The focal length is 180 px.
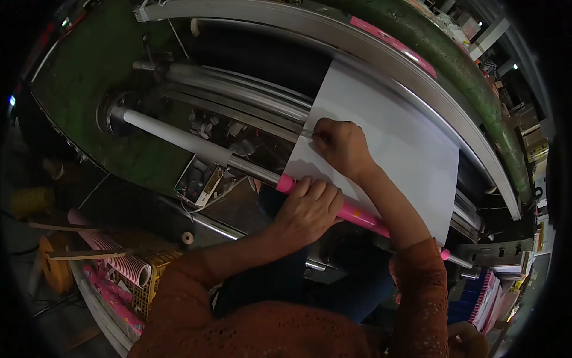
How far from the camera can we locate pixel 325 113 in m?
0.342

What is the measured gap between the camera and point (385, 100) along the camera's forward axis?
35.5 cm

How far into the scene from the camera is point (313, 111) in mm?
340

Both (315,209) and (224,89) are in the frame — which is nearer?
(315,209)

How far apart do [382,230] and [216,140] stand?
0.906 metres

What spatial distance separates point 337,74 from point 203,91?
29.8 cm

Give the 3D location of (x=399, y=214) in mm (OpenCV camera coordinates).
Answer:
(169, 51, 234)

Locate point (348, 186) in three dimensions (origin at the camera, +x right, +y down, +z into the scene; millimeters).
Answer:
(114, 14, 324)

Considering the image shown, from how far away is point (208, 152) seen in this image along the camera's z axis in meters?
0.287

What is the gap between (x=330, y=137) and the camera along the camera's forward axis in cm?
27.5

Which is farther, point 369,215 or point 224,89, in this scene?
point 224,89

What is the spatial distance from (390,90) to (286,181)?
1.124 feet

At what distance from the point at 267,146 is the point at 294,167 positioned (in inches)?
26.12

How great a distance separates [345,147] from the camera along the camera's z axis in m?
0.259

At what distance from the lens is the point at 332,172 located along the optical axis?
329mm

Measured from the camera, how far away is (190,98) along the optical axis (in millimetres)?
332

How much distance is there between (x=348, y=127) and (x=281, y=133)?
12.9cm

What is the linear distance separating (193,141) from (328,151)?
235 mm

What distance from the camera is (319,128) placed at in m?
0.296

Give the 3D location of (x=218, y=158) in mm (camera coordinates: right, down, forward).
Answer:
(-109, -34, 285)
